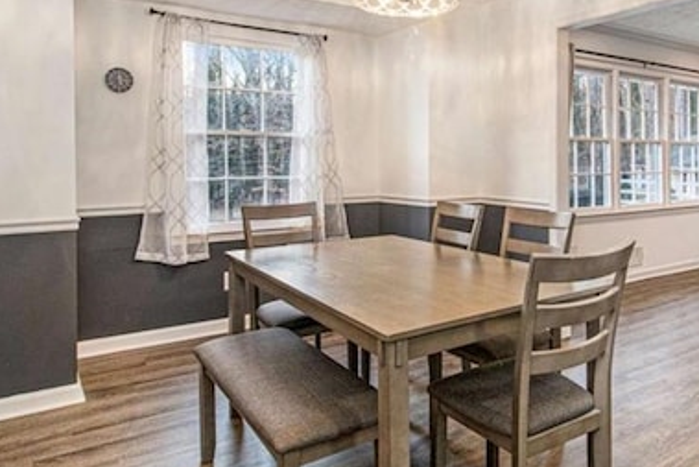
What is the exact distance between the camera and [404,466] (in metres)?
1.57

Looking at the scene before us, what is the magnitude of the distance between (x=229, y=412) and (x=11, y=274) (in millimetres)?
1248

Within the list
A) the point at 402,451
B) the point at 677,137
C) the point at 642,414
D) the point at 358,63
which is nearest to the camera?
the point at 402,451

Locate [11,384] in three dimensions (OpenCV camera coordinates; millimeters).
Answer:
(-1570, 694, 3064)

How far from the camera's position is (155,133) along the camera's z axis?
12.6 feet

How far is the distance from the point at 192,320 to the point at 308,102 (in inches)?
68.2

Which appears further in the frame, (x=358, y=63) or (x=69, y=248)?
(x=358, y=63)

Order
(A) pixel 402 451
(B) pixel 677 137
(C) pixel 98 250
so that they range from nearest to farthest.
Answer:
1. (A) pixel 402 451
2. (C) pixel 98 250
3. (B) pixel 677 137

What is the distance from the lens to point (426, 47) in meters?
4.13

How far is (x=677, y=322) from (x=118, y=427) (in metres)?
3.56

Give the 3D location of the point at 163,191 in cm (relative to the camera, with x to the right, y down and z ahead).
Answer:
(-118, -29, 386)

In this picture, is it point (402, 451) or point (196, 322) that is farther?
point (196, 322)

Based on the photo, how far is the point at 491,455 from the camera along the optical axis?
2.17 metres

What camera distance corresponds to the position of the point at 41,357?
10.2ft

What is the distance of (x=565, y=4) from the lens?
3.35m

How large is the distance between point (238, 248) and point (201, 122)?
2.97ft

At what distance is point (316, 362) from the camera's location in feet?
6.73

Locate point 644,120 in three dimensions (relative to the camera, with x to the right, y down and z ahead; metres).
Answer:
(3.02, -1.14, 5.28)

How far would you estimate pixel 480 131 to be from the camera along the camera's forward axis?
4137 millimetres

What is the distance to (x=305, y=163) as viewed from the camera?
433cm

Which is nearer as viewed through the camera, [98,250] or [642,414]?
[642,414]

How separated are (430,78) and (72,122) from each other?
2.33 metres

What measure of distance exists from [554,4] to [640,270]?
3034 mm
